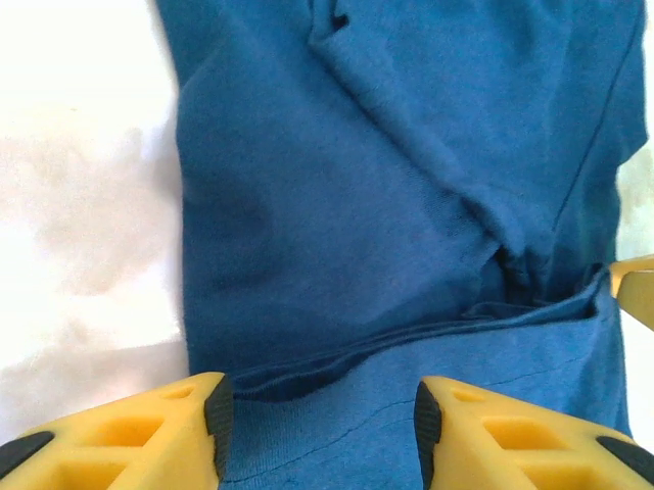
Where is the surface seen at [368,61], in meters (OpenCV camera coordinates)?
(0.015, -0.058, 0.125)

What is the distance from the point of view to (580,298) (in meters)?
0.154

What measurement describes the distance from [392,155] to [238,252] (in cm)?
6.1

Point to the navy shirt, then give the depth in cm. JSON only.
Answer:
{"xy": [409, 204], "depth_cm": 13.7}

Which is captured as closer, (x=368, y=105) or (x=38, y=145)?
(x=38, y=145)

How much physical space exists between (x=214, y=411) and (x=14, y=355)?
0.167ft

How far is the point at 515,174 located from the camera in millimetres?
163

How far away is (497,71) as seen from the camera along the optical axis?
6.25 inches

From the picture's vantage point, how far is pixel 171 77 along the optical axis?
11.3 cm

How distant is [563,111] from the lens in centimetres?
18.8

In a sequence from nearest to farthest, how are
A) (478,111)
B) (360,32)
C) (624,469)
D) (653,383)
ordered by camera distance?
(624,469) < (360,32) < (478,111) < (653,383)

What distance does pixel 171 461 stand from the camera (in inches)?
2.36

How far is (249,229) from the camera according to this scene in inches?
4.35

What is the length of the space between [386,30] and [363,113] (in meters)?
0.032

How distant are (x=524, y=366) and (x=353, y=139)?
98 mm

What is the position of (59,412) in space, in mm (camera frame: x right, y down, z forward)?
(-63, 40, 96)

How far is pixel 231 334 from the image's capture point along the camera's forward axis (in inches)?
4.34

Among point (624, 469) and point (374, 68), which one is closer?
point (624, 469)
